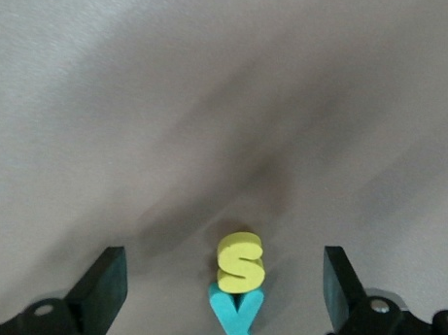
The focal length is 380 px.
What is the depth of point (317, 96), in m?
0.152
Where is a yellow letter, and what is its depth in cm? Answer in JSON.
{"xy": [240, 251], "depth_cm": 15.5}
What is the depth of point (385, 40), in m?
0.151
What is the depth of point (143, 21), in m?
0.138
